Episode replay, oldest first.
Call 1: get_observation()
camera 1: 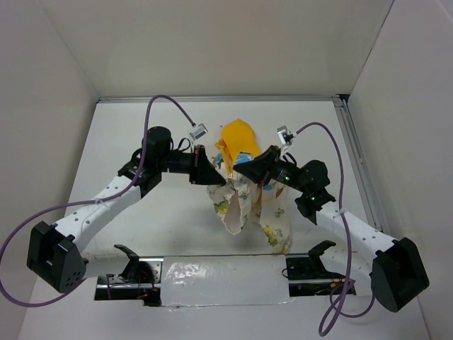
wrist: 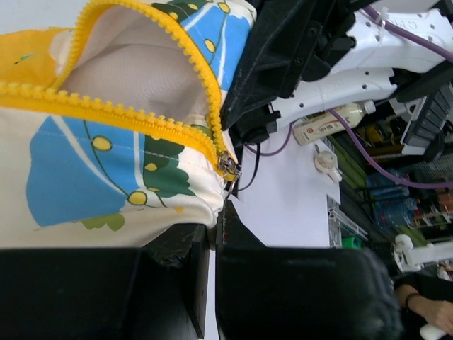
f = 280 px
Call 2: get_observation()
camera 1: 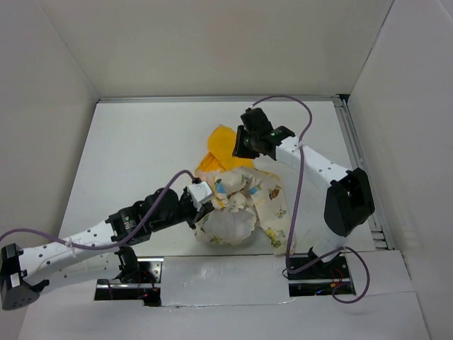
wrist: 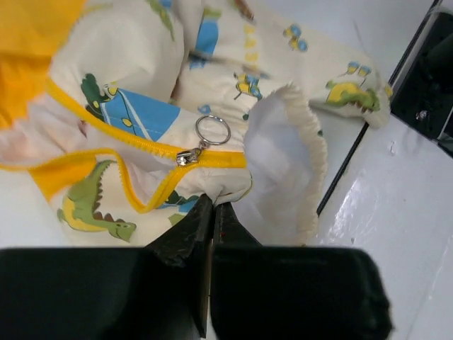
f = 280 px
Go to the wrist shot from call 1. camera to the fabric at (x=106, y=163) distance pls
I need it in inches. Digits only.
4.1

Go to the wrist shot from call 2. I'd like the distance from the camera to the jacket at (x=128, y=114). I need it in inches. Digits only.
6.0

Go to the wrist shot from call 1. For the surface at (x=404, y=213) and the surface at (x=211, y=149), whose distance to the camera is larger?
surface at (x=404, y=213)

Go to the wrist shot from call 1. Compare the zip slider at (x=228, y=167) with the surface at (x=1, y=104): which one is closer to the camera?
surface at (x=1, y=104)

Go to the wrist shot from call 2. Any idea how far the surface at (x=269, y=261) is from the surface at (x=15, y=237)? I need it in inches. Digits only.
12.9

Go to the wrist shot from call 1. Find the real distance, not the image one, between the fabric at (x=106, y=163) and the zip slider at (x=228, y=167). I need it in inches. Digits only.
2.1

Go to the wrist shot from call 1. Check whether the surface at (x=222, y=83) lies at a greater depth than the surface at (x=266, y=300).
Yes

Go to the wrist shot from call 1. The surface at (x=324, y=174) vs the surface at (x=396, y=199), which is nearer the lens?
surface at (x=324, y=174)

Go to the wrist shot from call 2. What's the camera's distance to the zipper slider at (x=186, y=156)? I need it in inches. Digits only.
5.5

